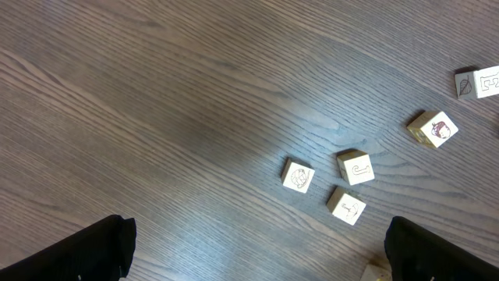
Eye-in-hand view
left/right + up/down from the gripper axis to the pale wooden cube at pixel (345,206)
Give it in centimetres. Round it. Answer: right by 11 cm / down by 13 cm
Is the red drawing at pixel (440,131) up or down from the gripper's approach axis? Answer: down
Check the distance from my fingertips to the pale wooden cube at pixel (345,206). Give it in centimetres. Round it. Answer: 23 cm
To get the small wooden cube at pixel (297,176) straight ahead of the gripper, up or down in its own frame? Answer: down
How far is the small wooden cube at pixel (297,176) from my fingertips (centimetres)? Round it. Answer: 21 cm
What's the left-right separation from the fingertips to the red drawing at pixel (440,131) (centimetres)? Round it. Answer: right by 21 cm
